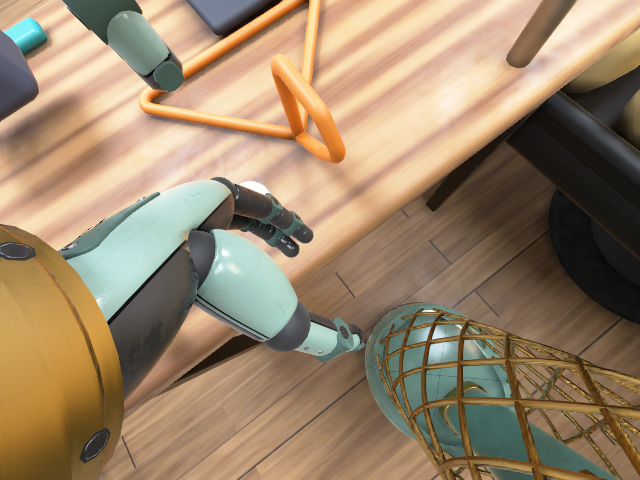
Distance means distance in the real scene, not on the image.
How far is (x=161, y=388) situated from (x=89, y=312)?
0.973ft

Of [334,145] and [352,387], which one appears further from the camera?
[352,387]

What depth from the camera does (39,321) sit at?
0.034m

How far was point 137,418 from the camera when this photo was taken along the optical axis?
0.983 m

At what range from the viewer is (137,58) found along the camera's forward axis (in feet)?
0.252

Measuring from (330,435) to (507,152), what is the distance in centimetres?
128.6

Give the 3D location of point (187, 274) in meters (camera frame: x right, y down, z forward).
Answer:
(-0.033, 0.009, 0.066)

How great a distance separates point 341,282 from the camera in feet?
3.365

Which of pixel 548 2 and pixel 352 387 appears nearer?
pixel 548 2

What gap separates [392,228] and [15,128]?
0.997 metres

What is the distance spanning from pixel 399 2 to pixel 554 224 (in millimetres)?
1029

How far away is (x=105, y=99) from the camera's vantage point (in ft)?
1.116

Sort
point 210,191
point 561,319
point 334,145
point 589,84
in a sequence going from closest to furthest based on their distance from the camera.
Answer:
point 210,191 < point 334,145 < point 589,84 < point 561,319

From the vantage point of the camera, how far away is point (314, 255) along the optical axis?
0.265m

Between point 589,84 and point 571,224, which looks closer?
point 589,84

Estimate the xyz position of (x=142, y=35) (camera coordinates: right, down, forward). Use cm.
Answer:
(-5.1, -5.8, 7.5)

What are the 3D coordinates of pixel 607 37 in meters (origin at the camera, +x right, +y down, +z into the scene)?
(0.319, -0.225, 0.291)

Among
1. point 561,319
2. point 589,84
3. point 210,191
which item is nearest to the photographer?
point 210,191

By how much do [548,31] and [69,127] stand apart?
1.802 ft

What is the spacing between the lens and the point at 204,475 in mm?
917

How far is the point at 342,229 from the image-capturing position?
0.881 ft

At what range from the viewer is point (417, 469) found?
2.824 feet

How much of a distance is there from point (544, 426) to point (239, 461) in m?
1.028
